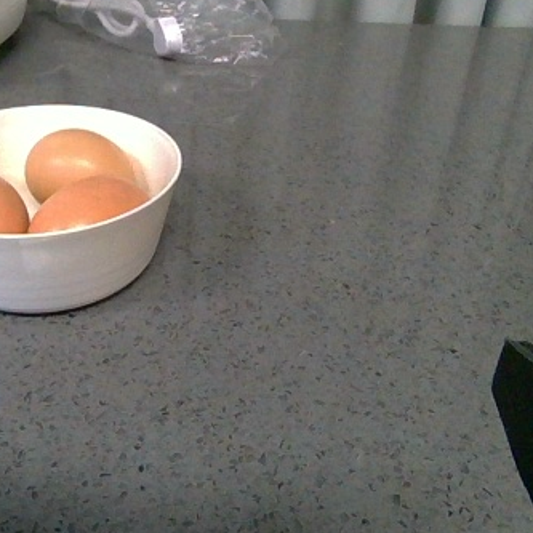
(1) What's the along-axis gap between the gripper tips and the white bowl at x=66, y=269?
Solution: ~11.5 cm
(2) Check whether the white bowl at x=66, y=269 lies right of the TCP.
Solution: no
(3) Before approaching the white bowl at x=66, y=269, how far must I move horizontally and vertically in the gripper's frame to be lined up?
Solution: left 4.7 cm, down 6.4 cm
